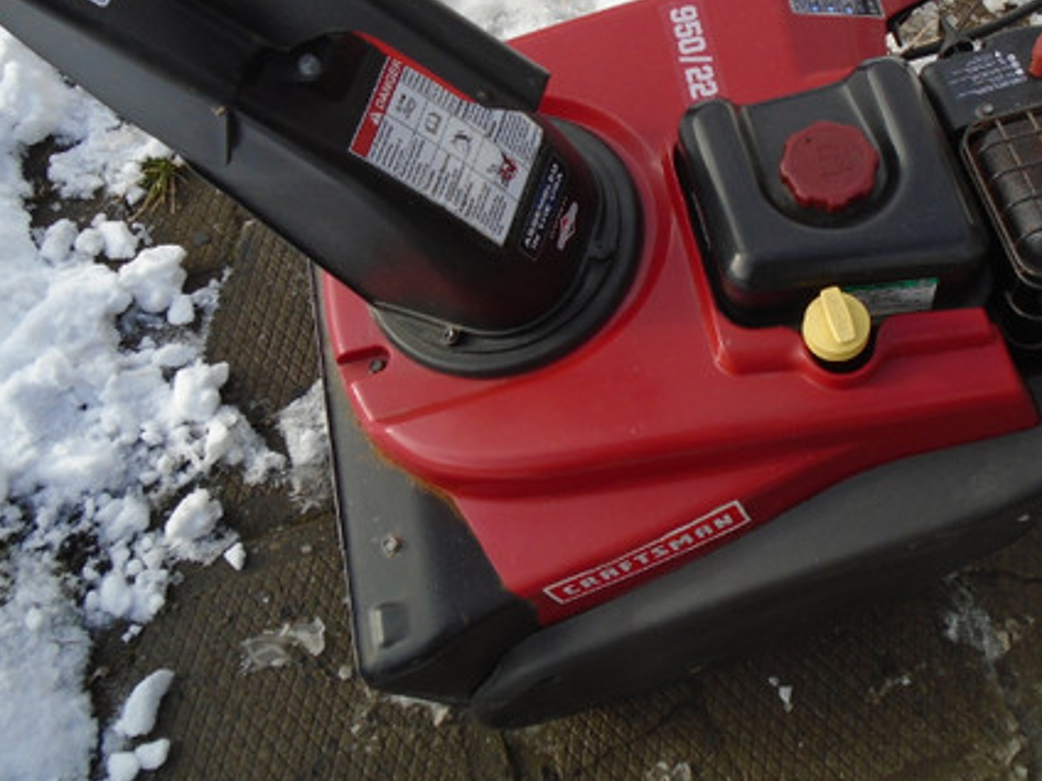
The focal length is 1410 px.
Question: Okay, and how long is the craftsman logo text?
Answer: About 13.6 centimeters, I think.

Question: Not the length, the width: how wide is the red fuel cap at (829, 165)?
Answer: Best guess: 5.9 centimeters.

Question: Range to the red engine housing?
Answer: 90.0 centimeters from the camera.

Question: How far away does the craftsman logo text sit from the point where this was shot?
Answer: Approximately 89.8 centimeters.

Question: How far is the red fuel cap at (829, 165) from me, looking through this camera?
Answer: Maybe 87.0 centimeters.

